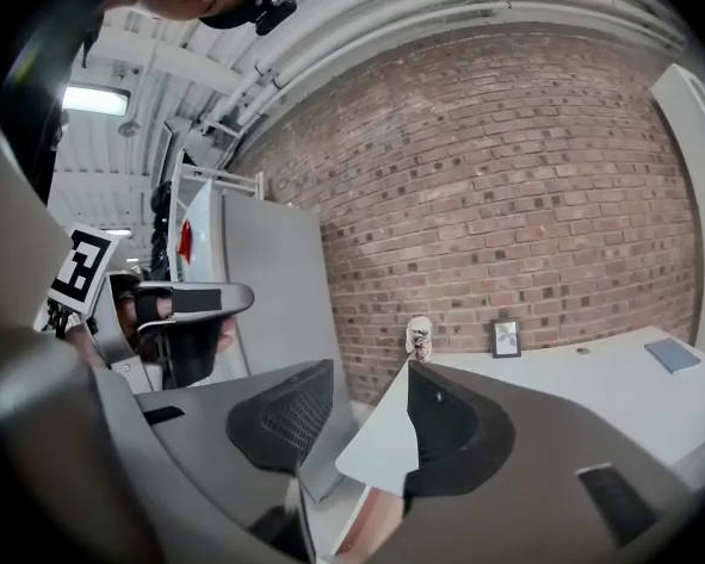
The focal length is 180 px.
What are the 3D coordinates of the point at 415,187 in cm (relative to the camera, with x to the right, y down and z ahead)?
(26.6, -40.3, 68.3)

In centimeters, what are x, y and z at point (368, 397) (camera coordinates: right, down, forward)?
(8.1, 68.0, 95.9)

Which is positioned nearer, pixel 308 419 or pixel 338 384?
pixel 308 419

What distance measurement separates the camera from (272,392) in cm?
7.0

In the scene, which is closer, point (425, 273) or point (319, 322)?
point (425, 273)

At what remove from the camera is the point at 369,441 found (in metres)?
0.36

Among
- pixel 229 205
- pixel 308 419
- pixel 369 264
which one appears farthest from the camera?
pixel 369 264

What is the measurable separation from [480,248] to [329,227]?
72.9 cm

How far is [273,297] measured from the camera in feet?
2.10

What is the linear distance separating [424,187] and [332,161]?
0.55m

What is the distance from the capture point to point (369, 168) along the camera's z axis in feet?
2.56

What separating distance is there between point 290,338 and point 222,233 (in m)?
0.45

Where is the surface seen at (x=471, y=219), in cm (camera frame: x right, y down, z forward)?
(45.7, -23.8, 58.6)

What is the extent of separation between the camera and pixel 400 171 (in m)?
0.70

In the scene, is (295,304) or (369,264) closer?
(295,304)

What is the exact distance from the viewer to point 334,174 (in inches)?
35.01

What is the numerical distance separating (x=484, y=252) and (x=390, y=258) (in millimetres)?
392

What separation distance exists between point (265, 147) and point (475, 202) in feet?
5.25

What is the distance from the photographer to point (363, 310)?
2.952 feet

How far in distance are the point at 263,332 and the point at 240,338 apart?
0.09m

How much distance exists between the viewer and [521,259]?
19.80 inches

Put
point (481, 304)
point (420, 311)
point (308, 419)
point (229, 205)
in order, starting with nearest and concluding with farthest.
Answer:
point (308, 419)
point (229, 205)
point (481, 304)
point (420, 311)

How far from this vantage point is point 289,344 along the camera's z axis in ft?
2.21
